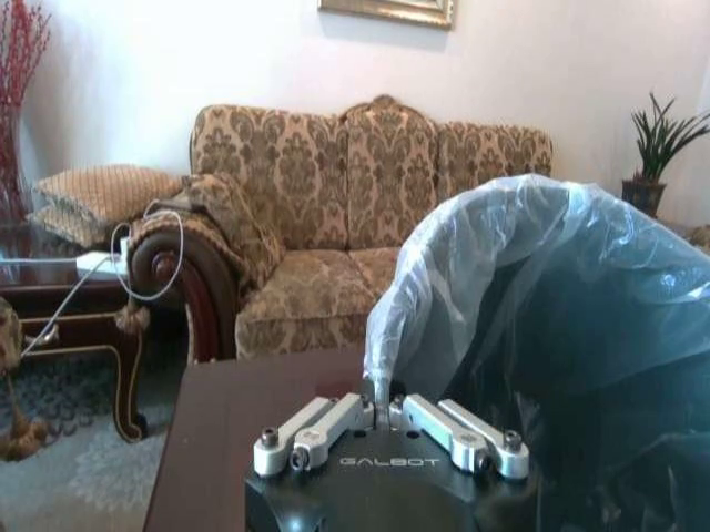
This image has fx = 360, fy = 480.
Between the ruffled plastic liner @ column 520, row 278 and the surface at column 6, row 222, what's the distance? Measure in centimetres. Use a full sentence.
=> Between the ruffled plastic liner @ column 520, row 278 and the surface at column 6, row 222, the distance is 211.2 centimetres.
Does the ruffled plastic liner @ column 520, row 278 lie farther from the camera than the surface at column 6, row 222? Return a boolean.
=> False
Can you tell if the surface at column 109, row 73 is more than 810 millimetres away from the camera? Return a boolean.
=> True
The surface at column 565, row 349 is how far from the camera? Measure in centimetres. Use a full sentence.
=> Seen from the camera, the surface at column 565, row 349 lies at a depth of 25.9 centimetres.
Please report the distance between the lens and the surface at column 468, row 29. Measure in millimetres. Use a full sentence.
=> The surface at column 468, row 29 is at a depth of 2176 millimetres.
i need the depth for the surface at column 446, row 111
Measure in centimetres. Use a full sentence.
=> The surface at column 446, row 111 is at a depth of 224.3 centimetres.
